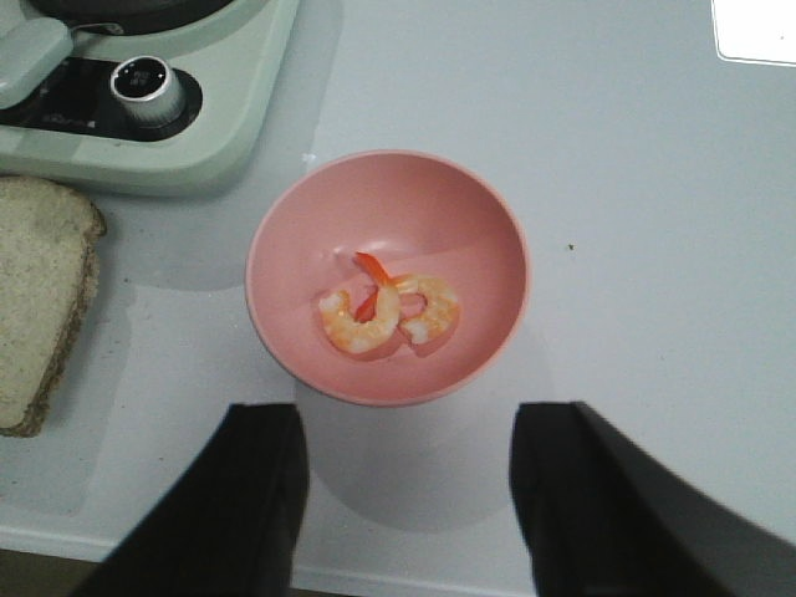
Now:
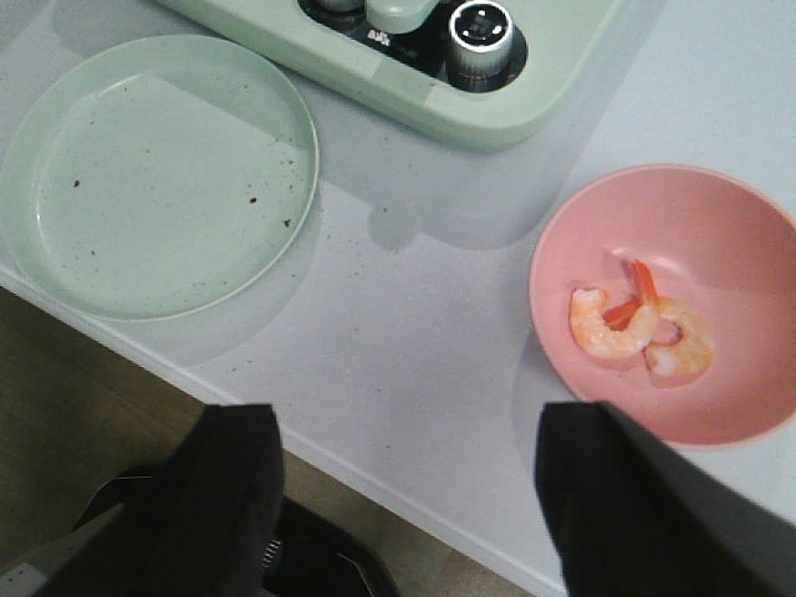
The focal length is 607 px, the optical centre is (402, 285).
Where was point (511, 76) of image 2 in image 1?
[192, 116]
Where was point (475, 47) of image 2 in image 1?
[142, 98]
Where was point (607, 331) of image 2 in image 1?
[359, 326]
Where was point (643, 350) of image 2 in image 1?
[397, 328]
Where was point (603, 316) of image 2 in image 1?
[353, 314]
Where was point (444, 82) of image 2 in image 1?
[128, 141]
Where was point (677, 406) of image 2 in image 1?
[436, 366]
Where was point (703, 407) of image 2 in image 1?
[456, 359]
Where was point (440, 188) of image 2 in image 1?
[178, 242]
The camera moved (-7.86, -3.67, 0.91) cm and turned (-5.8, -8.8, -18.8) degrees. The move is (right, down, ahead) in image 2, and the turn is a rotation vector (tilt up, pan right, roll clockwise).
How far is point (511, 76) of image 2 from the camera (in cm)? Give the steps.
Same point in image 1: (192, 116)
Lens distortion: small
Corrected for the turn = (192, 116) rotated by (5.8, 8.8, 18.8) degrees = (359, 11)
Shift in x = 359 - 511 = -152 px
Pixels from centre = 359 - 402 = -43 px
Depth = (focal length * move right - pixels from centre * move ahead) / shift = (607 * (-7.86) - (-43) * 0.91) / (-152) = (-4771.02 - (-39.13)) / (-152) = -4731.89 / (-152) = 31.1 cm
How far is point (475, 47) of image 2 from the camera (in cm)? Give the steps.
Same point in image 1: (142, 98)
Lens distortion: small
Corrected for the turn = (142, 98) rotated by (5.8, 8.8, 18.8) degrees = (319, -21)
Shift in x = 319 - 475 = -156 px
Pixels from centre = 319 - 402 = -83 px
Depth = (focal length * move right - pixels from centre * move ahead) / shift = (607 * (-7.86) - (-83) * 0.91) / (-156) = (-4771.02 - (-75.53)) / (-156) = -4695.49 / (-156) = 30.1 cm
